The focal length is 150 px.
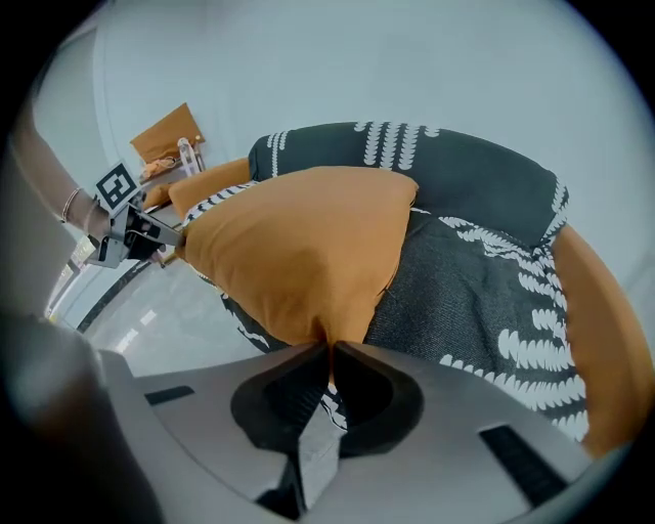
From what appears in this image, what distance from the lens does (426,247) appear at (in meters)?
0.299

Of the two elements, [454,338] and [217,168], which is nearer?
[454,338]

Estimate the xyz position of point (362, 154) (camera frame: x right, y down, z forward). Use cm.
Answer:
(11.6, -40.9, 51.2)

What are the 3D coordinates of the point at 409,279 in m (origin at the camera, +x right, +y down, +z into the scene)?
(0.129, 0.030, 0.242)

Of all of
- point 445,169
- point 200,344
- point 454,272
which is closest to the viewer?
point 454,272

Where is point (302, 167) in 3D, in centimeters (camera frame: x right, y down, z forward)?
(-14.9, -47.5, 69.9)

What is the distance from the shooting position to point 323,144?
1.929 ft

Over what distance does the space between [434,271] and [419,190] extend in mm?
338

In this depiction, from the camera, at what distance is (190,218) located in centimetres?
56.6

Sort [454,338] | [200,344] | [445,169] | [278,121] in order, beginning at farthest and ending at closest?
[278,121]
[200,344]
[445,169]
[454,338]

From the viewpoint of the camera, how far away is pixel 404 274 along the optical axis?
250 mm

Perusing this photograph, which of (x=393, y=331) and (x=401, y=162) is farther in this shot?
(x=401, y=162)

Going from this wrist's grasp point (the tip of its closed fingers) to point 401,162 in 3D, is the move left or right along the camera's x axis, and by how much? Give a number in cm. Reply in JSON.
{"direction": "right", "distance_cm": 24.2}

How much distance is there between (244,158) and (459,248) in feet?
4.150

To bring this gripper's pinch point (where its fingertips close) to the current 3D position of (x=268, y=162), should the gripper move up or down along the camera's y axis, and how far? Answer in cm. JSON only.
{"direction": "up", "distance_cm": 67.0}

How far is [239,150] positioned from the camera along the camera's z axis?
1.070m

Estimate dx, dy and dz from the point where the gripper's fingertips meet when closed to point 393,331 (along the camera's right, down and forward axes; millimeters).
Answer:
(87, 37, 80)

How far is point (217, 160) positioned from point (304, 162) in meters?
1.130

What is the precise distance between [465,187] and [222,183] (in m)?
1.202

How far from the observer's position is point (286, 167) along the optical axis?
761 millimetres

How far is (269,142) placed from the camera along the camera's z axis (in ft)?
2.508

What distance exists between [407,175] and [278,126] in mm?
829

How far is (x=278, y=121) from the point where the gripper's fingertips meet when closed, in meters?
1.123

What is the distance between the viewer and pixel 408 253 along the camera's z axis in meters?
0.288

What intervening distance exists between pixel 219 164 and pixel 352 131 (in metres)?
1.376

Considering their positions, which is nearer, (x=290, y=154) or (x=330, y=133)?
(x=330, y=133)

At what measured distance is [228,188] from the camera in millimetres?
783
